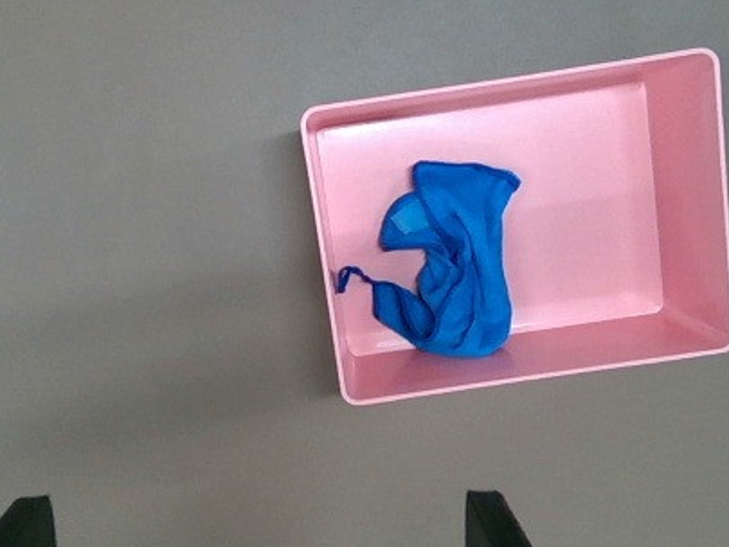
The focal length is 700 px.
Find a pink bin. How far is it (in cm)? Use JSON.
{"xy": [620, 276], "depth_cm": 65.1}
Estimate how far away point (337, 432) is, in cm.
67.7
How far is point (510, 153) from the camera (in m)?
0.636
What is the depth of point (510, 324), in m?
0.627
